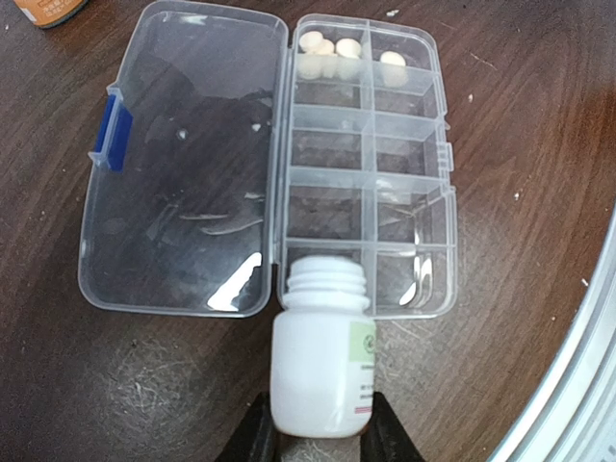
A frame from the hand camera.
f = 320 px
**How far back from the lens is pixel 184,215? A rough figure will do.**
0.12m

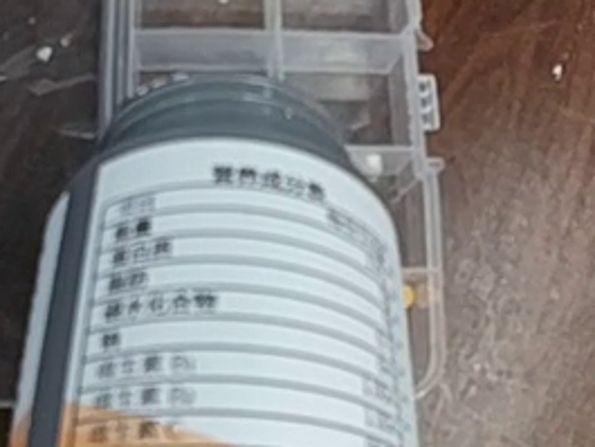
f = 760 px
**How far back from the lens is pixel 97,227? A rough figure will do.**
0.09m

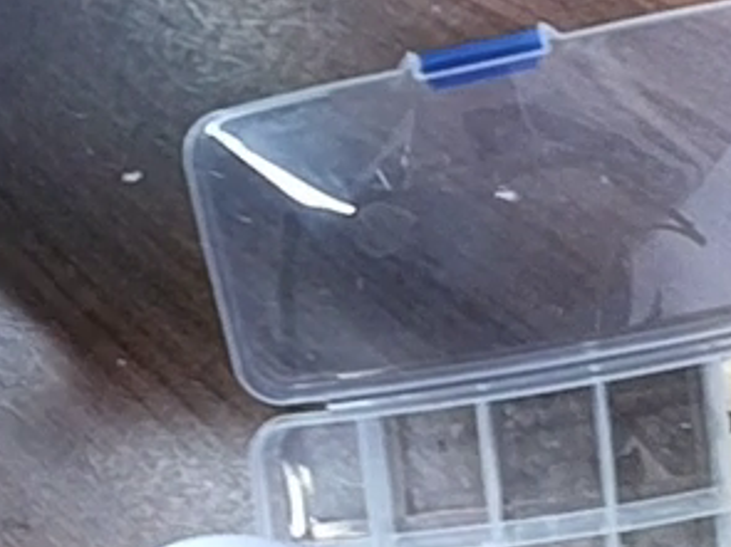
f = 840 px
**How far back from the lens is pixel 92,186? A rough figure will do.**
0.21m

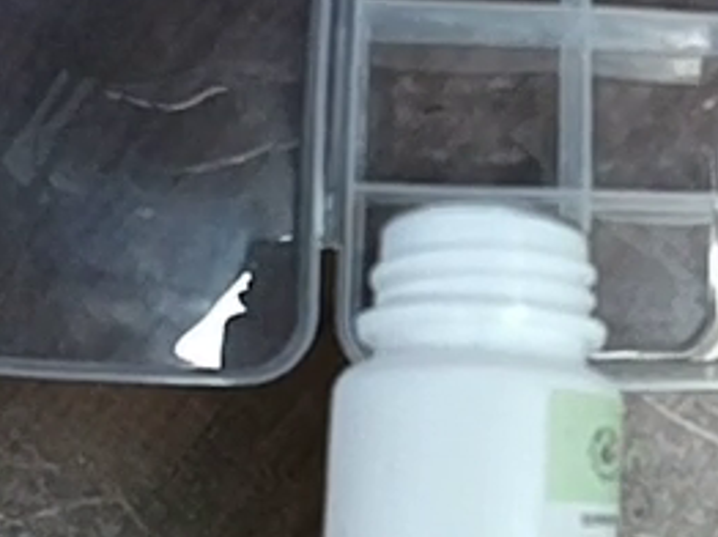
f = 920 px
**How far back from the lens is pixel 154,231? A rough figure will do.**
0.14m

